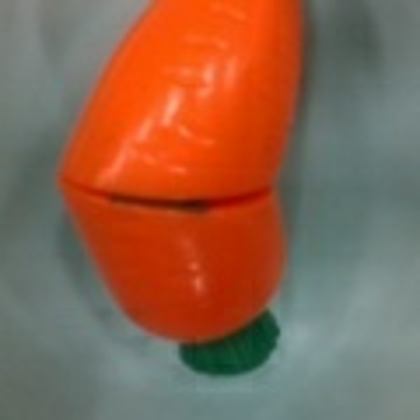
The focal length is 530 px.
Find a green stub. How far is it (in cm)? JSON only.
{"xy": [246, 351], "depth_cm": 10.1}
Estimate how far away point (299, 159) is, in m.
0.113
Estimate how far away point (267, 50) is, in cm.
7.9
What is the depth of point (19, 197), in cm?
10.8
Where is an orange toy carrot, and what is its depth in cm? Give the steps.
Location: (169, 166)
Edge pixels: (61, 172), (270, 188)
Size in the image = sqrt((270 - 61)^2 + (188 - 172)^2) = 210 px
True size ≈ 3.2 cm
Distance from the camera = focal length * true size / size in the image = 530 * 3.2 / 210 = 8.1 cm
